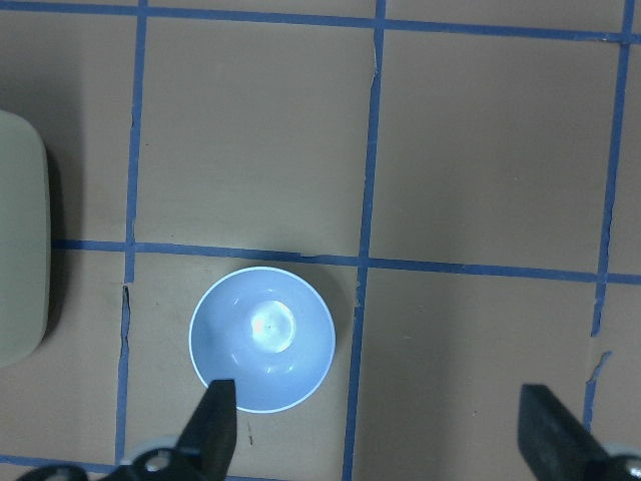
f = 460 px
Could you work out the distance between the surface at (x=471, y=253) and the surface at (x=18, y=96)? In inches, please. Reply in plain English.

They're about 19.5 inches apart.

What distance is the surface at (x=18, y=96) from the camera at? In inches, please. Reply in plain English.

That's 18.9 inches.

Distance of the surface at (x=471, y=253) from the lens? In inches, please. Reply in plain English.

Depth: 18.6 inches.

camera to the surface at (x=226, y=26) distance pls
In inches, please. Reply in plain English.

It's about 18.5 inches away.

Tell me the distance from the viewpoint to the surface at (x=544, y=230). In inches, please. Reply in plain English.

Close to 18.5 inches.

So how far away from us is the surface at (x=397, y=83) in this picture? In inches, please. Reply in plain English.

Depth: 18.4 inches.

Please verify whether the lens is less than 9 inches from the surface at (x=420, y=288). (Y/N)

N.

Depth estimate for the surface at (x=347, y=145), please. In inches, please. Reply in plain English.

Around 18.6 inches.

